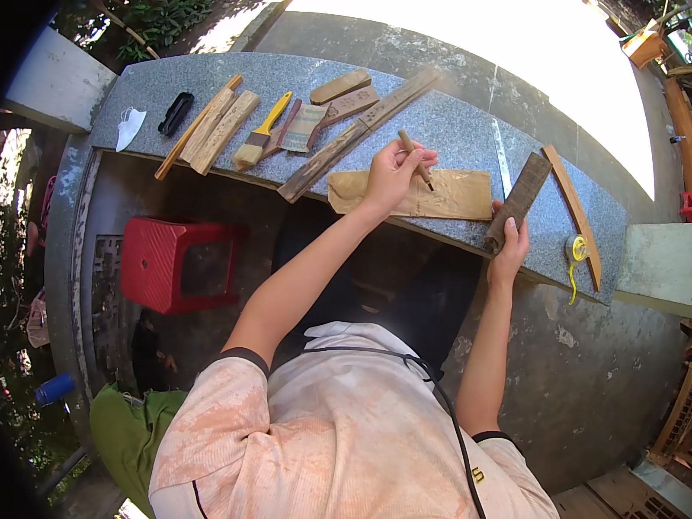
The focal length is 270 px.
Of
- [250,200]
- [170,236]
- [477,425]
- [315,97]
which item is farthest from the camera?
[250,200]

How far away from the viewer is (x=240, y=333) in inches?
13.75

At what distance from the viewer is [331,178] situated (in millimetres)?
467

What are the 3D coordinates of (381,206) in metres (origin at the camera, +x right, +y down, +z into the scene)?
(0.051, -0.078, 0.388)

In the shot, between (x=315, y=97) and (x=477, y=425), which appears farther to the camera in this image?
(x=315, y=97)

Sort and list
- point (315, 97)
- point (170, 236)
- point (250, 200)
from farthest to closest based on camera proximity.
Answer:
point (250, 200)
point (170, 236)
point (315, 97)

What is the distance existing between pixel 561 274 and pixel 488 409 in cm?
36.9

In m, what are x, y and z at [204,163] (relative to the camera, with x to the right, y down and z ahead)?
(-0.300, -0.200, 0.472)

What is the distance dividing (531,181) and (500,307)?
231 millimetres

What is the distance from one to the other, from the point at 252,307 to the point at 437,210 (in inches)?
14.16

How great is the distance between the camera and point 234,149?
487 mm

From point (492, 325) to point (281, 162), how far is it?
0.50 metres

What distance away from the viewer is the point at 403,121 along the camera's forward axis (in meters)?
0.47

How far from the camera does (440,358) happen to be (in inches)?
21.70

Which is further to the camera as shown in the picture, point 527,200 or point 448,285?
point 448,285

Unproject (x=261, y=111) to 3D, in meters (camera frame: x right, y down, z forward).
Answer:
(-0.188, -0.314, 0.484)

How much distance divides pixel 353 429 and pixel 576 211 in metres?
0.67

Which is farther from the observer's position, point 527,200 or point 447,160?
point 447,160

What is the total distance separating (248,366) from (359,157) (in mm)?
400

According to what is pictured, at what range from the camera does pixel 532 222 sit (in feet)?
1.56

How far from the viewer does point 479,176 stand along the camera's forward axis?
0.46 meters

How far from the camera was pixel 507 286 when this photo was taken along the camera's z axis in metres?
0.41

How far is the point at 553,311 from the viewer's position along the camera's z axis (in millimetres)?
1170
